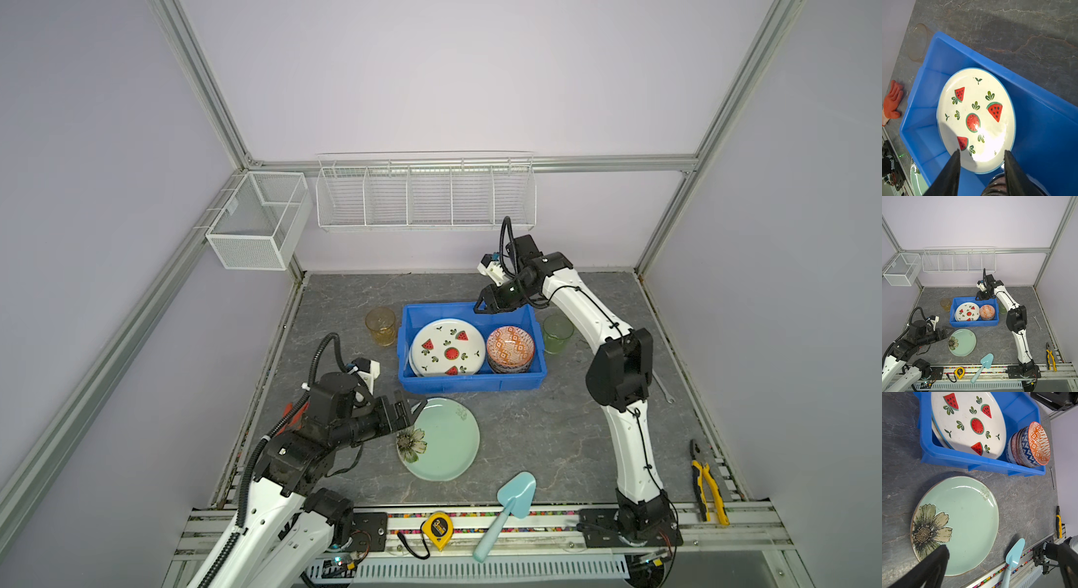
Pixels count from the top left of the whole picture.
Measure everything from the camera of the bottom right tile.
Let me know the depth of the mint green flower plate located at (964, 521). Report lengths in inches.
~10.9in
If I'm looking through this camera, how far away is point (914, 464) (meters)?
~0.242m
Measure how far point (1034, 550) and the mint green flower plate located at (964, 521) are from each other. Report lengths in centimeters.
~34.1cm
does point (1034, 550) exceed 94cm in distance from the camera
no
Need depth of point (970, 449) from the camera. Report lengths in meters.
~0.279m
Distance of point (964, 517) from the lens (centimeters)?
~27.7cm
